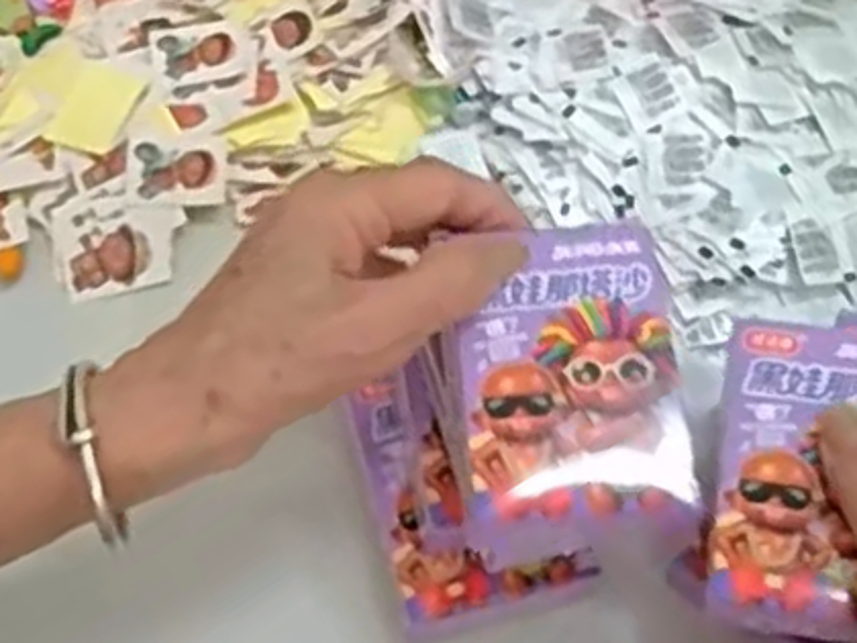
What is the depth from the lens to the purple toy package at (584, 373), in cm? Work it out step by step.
Edge pixels: (534, 231), (584, 549)
Real span across the line of sight ≈ 9.6 cm
Span in pixels = sqrt((584 - 534)^2 + (549 - 231)^2) = 322 px
Focal length ≈ 1270 px
Distance from the camera = focal length * real span / span in pixels = 1270 * 9.6 / 322 = 37.9 cm
